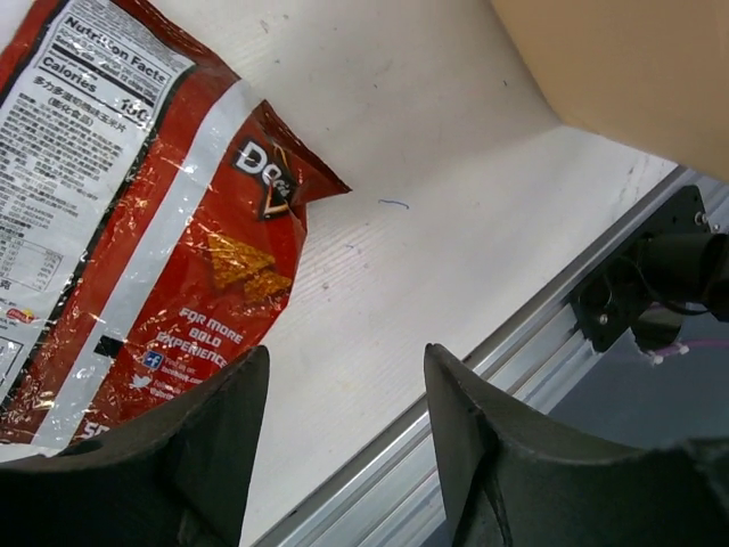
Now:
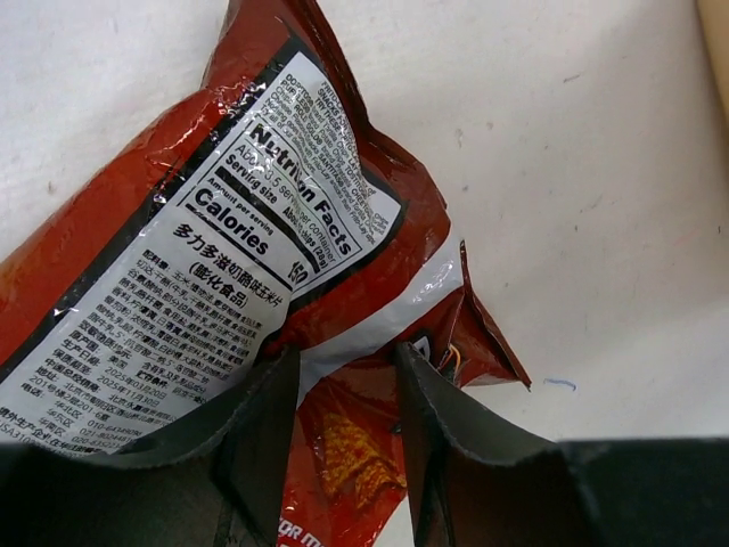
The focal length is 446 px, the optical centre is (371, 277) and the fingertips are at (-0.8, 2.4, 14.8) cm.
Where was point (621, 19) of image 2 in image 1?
out of view
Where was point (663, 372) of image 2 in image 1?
[485, 195]
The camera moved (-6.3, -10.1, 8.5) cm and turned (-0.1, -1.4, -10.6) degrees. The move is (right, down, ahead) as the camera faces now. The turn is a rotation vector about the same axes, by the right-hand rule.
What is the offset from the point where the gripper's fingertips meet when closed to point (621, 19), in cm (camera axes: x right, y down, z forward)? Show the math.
Match in image 1: out of view, so can't triangulate
Estimated depth ≈ 19.6 cm
Right of the camera ≈ 11.1 cm
Down from the camera ≈ -11.5 cm
Offset = (right, down, depth) - fingertips = (11.1, -11.5, 19.6) - (-0.8, 2.4, 14.8) = (11.9, -13.9, 4.8) cm
Between the fingers? no
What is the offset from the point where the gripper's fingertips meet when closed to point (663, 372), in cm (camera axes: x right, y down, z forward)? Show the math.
Match in image 1: (485, 195)
Lens distortion: small
With the camera's turn undone = (485, 195) rotated by (0.1, 1.4, 10.6) degrees = (510, 217)
Shift in y = 217 - 372 = -155 px
Pixels from centre = 217 - 277 = -60 px
Depth = (focal length · move down - pixels from centre · move ahead) / shift = (446 · (-10.1) - (-60) · 8.5) / (-155) = (-4504.6 - (-510)) / (-155) = -3994.6 / (-155) = 25.8 cm
Right of the camera ≈ 17.2 cm
Down from the camera ≈ 5.5 cm
Offset = (right, down, depth) - fingertips = (17.2, 5.5, 25.8) - (-0.8, 2.4, 14.8) = (18.0, 3.1, 11.0) cm
Between the fingers? no
